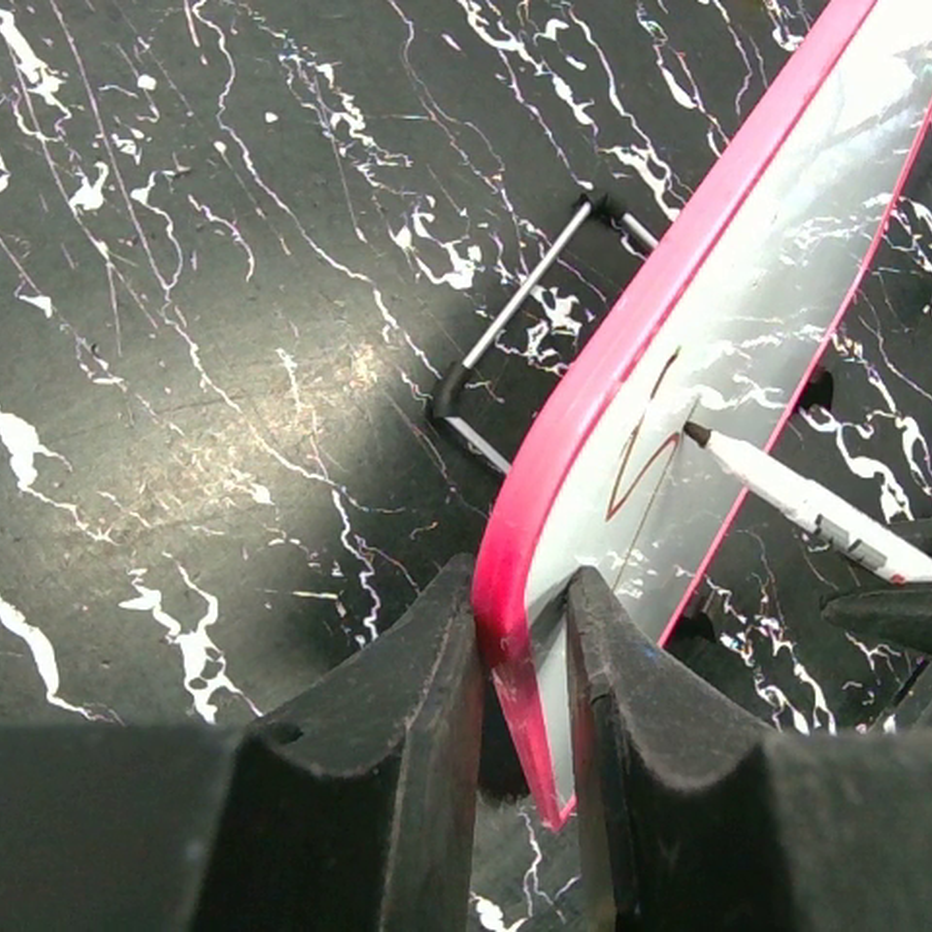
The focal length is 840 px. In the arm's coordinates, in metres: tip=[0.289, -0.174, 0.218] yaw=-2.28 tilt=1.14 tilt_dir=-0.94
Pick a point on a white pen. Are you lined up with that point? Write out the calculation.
White pen: pixel (810, 505)
Where the gripper would land if lowered vertically: (295, 615)
Error right in the picture ≈ 0.069 m
Error up in the picture ≈ 0.017 m
Picture right, in the arm's axes = (cos(yaw), sin(yaw)) = (cos(-2.28), sin(-2.28)) = (-0.651, -0.759)
Picture up, in the arm's axes = (-sin(yaw), cos(yaw)) = (0.759, -0.651)
Move = error right * picture right + error up * picture up = 0.069 * (-0.651, -0.759) + 0.017 * (0.759, -0.651) = (-0.032, -0.063) m
Goal = tip + move = (0.289, -0.174) + (-0.032, -0.063) = (0.257, -0.237) m
Distance to move = sqrt((-0.032)^2 + (-0.063)^2) = 0.071 m
Lined up (within 0.02 m)? 0.071 >= 0.02, so no
